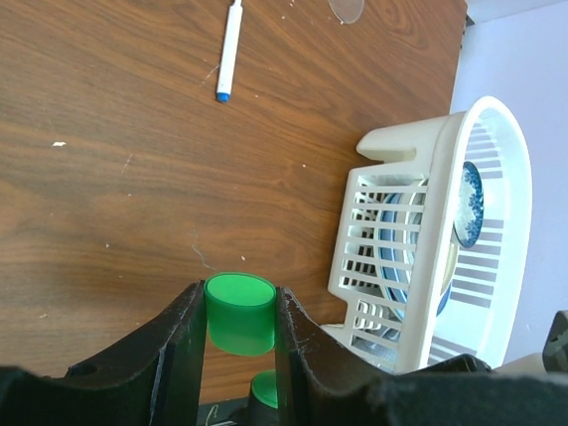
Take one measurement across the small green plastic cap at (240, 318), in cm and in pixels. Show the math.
Physical span ≈ 3.0 cm
Edge pixels: (240, 273), (240, 355)
Span in pixels = 355 - 273 = 82 px
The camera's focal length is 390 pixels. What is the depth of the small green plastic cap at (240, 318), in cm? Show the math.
Distance from the camera = focal length * physical span / span in pixels = 390 * 3.0 / 82 = 14.3 cm
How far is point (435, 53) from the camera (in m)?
0.668
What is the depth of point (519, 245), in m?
0.607
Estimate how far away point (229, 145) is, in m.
0.398
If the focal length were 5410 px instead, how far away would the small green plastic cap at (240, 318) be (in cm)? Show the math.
Distance from the camera = focal length * physical span / span in pixels = 5410 * 3.0 / 82 = 197.9 cm
